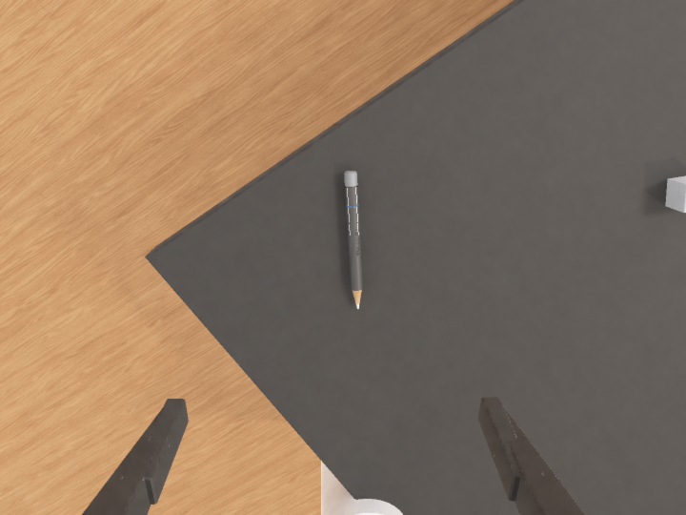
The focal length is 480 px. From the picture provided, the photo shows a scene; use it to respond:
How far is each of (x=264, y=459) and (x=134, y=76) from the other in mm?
944

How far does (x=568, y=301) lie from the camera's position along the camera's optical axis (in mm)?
422

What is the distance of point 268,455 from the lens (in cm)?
124.7

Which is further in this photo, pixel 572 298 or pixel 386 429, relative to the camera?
pixel 386 429

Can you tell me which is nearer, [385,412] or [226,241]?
[226,241]

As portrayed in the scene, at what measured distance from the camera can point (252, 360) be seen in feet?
1.403

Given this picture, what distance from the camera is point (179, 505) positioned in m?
1.290

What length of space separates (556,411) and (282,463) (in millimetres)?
957

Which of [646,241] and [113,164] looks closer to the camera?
[646,241]

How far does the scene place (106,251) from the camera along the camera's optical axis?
1.043 meters

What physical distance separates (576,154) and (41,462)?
1399 mm

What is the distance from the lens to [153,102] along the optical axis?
946 mm

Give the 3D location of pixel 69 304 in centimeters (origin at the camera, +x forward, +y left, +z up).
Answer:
(108.1, 61.1, -10.5)

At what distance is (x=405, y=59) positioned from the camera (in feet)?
3.083

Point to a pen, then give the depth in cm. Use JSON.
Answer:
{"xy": [353, 234], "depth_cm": 38.2}

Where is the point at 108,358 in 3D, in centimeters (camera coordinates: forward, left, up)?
(113.1, 54.8, -23.5)

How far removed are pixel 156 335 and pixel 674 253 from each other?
3.338ft

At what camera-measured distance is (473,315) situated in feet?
1.385
